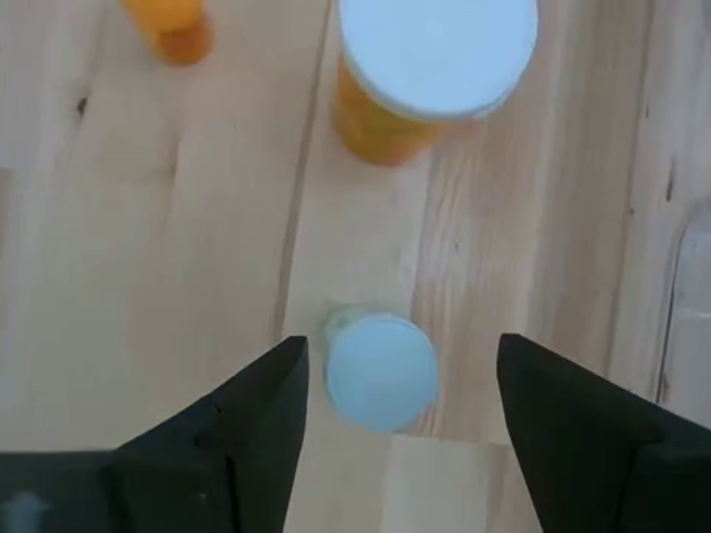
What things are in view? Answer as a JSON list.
["orange bottle with a white lid", "small container with a pale lid", "small orange object", "clear plastic object", "wooden surface", "gripper fingers"]

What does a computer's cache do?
It keeps often-used data close at hand so that it can be reached faster.

Where along the depth axis is the white cap at (x=382, y=369), counting from the camera (m)?
0.110 metres, roughly.

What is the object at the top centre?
It is an orange bottle with a wide white lid.

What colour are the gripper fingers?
The gripper fingers are black.

please estimate depth for the wide orange bottle at (x=434, y=67)
Give it in m.
0.106 metres from the camera.

